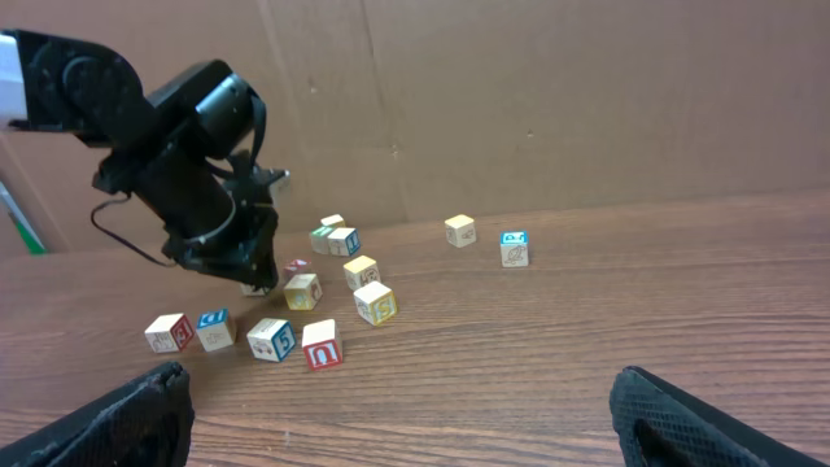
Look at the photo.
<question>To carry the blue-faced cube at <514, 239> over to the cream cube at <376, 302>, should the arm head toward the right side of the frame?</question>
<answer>no</answer>
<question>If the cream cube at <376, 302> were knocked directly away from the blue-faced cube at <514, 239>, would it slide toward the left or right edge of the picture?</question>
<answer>left</answer>
